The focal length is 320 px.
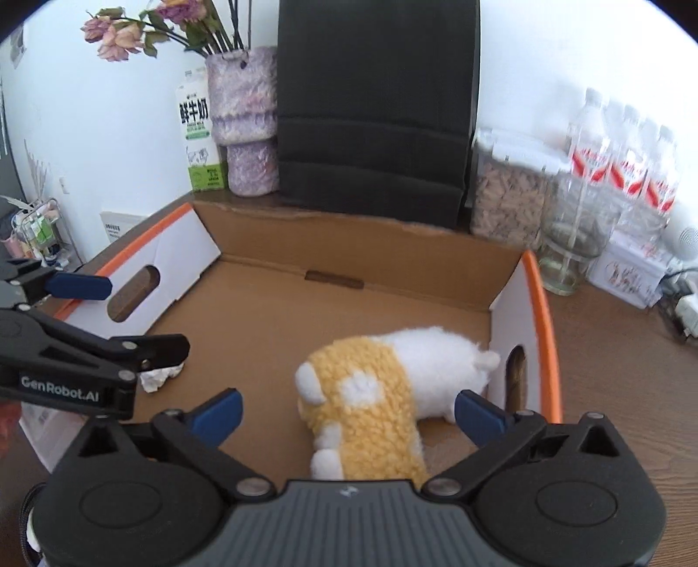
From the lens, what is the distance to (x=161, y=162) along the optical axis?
65.9 cm

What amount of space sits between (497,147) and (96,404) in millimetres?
387

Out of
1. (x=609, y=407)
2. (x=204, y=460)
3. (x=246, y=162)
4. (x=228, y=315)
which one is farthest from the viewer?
(x=246, y=162)

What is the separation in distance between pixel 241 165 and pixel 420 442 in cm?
46.9

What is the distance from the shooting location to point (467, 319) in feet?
0.890

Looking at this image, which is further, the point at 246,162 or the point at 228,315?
the point at 246,162

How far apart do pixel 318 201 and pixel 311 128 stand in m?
0.107

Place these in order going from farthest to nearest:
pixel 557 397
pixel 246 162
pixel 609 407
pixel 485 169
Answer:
pixel 246 162 > pixel 485 169 > pixel 609 407 > pixel 557 397

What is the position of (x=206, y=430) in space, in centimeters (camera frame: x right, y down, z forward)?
(-4.6, 3.7, 9.1)

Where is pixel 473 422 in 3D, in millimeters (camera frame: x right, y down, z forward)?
(44, 39, 107)

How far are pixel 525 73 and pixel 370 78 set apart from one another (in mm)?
217

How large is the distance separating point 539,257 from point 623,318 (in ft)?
0.419

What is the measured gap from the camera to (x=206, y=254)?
0.321m

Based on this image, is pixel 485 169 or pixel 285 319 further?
pixel 485 169

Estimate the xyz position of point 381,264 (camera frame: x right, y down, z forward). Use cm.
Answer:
(2.8, -4.5, 28.7)

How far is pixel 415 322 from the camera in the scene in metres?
0.271

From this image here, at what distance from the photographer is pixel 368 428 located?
14.7cm

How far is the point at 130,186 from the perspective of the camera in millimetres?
768

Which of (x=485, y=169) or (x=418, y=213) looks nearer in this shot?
(x=485, y=169)

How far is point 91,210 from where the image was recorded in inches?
37.86

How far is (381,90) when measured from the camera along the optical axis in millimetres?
305

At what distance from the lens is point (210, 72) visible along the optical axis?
1.125 ft

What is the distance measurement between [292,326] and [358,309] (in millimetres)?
60
